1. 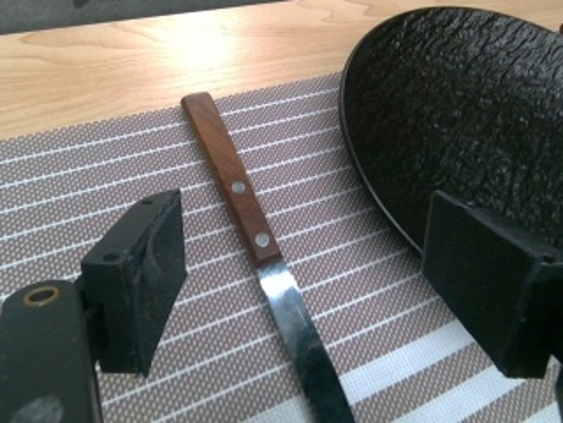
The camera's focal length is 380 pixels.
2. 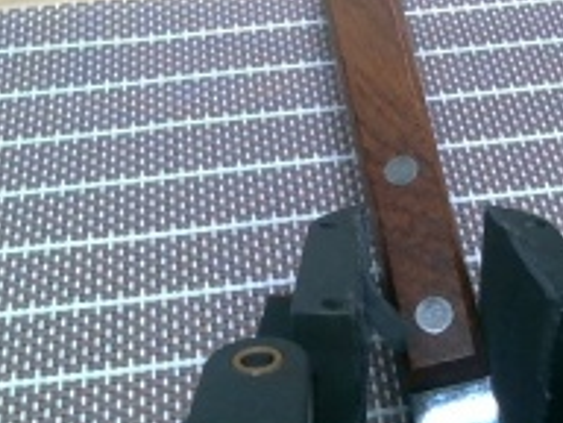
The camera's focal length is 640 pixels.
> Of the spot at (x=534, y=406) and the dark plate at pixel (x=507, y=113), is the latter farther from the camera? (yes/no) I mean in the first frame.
yes
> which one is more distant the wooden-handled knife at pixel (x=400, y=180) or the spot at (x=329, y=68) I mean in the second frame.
The spot at (x=329, y=68), I'd say.
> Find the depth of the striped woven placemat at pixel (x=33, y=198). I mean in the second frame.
The depth is 129 millimetres.
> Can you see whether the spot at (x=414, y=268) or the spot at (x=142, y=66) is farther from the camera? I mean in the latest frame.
That would be the spot at (x=142, y=66).
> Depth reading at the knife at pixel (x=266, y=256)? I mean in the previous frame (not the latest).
I'd estimate 160 millimetres.
